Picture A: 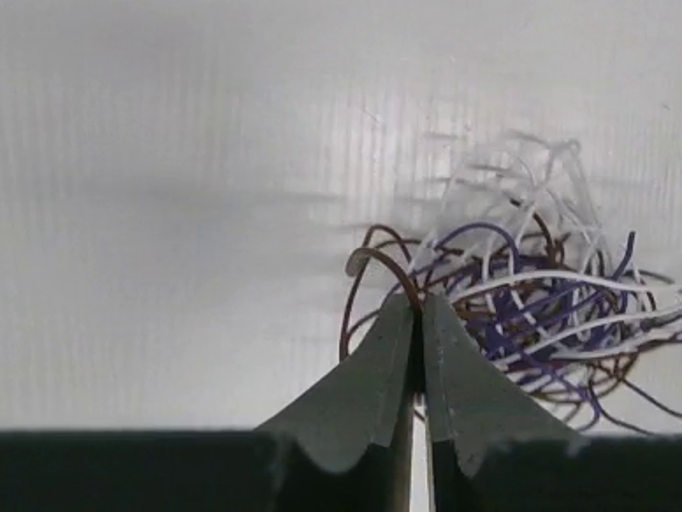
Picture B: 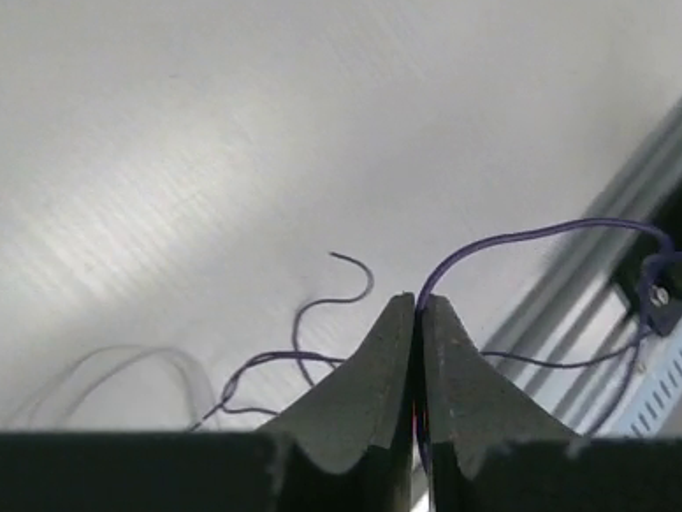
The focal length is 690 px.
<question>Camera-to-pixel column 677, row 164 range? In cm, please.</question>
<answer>The camera is 52.1 cm from pixel column 677, row 164.</answer>
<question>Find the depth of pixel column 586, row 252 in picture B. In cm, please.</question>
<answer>About 47.6 cm from the camera.</answer>
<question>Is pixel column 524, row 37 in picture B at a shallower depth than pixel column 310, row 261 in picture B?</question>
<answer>No</answer>
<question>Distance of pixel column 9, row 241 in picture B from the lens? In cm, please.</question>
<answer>It's 31.6 cm away.</answer>
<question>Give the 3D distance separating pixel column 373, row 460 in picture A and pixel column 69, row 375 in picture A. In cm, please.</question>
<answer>Roughly 22.8 cm.</answer>
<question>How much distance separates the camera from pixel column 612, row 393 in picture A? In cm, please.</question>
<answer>It's 29.6 cm away.</answer>
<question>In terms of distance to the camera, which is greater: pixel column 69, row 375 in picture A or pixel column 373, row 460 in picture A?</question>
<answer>That would be pixel column 69, row 375 in picture A.</answer>
